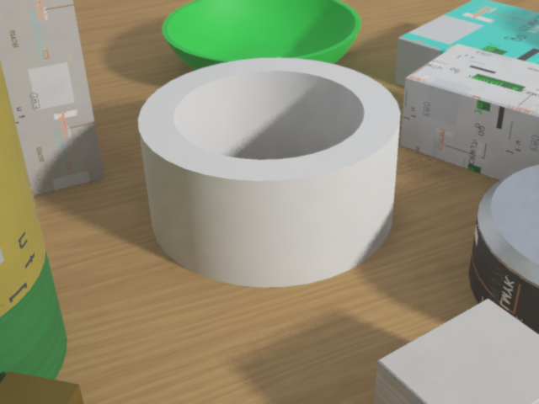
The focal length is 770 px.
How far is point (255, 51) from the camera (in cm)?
46.5
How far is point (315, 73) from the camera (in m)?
0.334
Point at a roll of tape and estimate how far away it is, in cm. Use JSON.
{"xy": [277, 198], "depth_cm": 26.7}
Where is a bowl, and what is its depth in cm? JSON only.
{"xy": [260, 30], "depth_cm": 48.0}
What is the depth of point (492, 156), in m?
0.343
